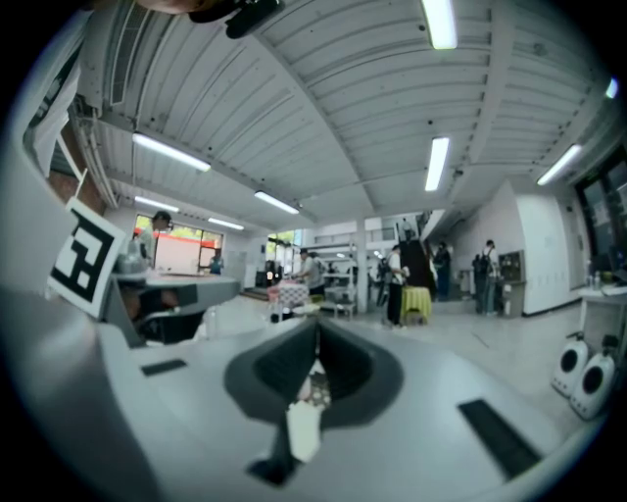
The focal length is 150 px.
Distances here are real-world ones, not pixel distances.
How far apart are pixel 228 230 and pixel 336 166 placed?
531.6 centimetres

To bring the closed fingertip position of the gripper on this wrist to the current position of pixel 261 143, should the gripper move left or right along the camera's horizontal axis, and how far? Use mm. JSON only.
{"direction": "left", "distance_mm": 840}

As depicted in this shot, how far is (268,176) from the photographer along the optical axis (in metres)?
2.668

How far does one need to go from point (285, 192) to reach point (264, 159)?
44.39 inches

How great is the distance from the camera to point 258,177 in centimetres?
267.1

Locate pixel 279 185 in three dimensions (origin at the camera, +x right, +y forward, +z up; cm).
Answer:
(-82.9, 299.1, 133.0)

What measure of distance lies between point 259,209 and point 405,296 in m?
4.280

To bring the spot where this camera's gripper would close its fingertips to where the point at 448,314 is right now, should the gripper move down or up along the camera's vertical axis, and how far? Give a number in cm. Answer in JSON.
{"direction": "down", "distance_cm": 152.5}

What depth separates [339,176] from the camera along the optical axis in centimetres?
268.9

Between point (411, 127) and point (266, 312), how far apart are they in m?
4.572

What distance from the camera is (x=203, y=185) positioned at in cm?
269.5

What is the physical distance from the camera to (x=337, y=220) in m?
4.474

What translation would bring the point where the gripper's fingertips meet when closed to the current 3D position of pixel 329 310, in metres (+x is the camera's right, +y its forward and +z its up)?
(0.321, 3.619, -1.637)

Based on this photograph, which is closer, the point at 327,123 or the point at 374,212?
the point at 327,123

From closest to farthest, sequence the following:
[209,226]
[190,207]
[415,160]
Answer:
[415,160]
[190,207]
[209,226]

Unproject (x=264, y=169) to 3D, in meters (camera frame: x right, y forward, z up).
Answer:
(-0.994, 2.433, 1.439)

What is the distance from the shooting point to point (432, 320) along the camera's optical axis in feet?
8.036

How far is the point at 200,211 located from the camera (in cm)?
406.0

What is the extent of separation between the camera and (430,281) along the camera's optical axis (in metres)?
5.236

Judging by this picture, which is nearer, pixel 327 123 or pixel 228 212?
pixel 327 123

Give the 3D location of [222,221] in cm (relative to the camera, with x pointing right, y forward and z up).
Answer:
(-339.1, 466.2, 92.7)

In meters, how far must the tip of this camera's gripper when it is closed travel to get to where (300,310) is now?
2.290

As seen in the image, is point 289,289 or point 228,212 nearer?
point 289,289

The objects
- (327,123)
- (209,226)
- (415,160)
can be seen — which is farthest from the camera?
(209,226)

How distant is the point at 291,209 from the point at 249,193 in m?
1.110

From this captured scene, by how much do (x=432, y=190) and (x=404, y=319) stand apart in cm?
293.9

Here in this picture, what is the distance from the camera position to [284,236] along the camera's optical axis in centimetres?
649.1
